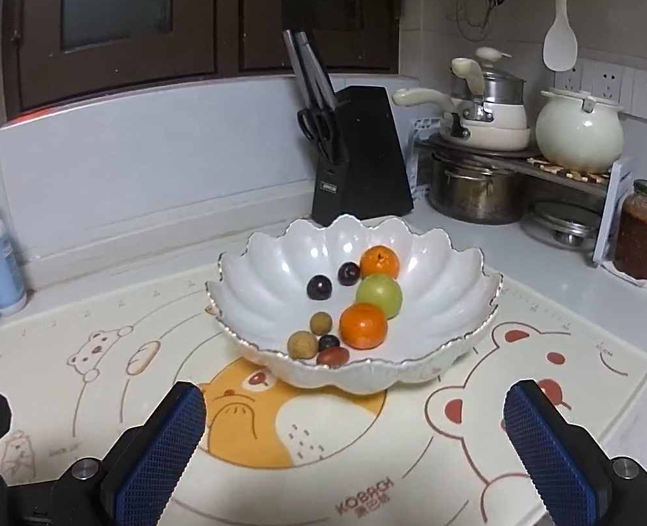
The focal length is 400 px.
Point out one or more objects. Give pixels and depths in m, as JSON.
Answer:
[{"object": "green fruit", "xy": [379, 296], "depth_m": 0.397}, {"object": "knife block", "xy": [362, 157], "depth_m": 0.611}, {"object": "jar", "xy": [645, 231], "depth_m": 0.446}, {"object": "bowl", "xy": [440, 273], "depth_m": 0.449}]

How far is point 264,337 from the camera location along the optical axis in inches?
15.24

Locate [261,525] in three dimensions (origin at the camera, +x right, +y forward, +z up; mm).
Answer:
(-44, 220, -171)

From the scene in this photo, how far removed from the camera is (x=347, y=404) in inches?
12.64

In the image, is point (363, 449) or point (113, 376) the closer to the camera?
point (363, 449)

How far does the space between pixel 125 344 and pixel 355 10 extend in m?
0.73

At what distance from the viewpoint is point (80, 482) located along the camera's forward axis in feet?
0.21

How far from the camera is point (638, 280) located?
468mm

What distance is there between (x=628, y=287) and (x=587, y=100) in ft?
0.97

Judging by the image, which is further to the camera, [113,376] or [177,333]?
[177,333]

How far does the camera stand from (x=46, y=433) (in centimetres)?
27.4

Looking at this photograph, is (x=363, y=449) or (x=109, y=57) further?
(x=109, y=57)

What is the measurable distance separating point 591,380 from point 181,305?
1.525 ft

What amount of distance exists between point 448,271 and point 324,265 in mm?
152

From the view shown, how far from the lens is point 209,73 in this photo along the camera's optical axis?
2.003ft

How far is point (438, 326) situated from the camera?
0.40 m

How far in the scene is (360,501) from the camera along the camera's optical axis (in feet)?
0.78

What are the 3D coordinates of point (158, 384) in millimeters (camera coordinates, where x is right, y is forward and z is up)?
(-157, 344, -113)
